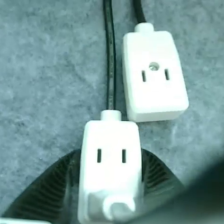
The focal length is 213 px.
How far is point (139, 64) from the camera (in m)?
0.103
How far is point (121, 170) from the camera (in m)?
0.094
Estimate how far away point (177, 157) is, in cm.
12.2
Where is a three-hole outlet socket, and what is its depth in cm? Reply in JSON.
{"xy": [155, 83], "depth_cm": 10.0}
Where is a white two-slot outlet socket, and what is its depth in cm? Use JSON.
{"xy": [109, 141], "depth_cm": 9.8}
